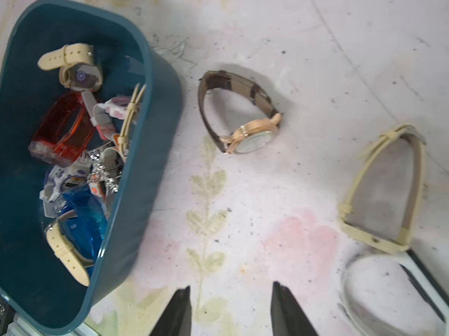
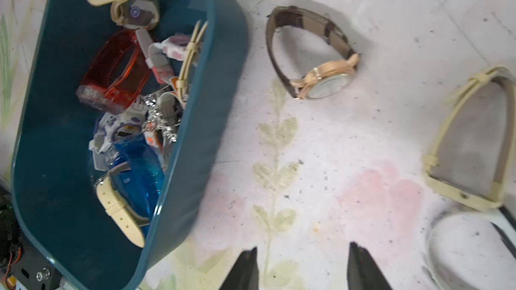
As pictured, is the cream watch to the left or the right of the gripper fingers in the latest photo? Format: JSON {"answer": "right"}
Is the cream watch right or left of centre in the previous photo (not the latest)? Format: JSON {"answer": "right"}
